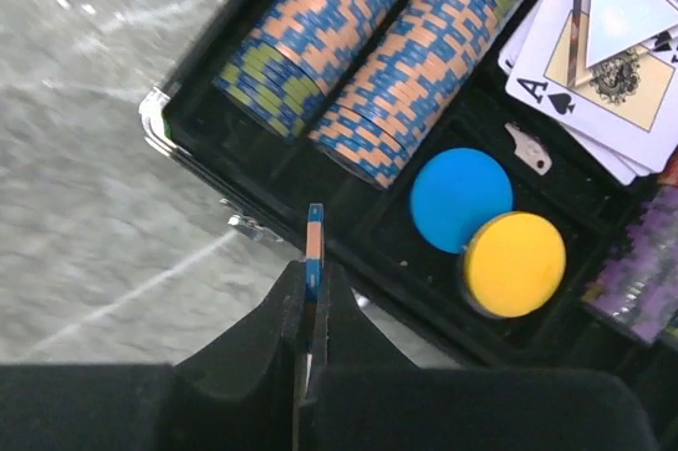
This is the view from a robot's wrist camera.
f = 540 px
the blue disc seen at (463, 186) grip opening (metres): 0.050
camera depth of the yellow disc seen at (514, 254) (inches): 9.8
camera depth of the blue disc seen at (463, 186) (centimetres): 25.4
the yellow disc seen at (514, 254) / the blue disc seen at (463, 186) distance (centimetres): 3.9
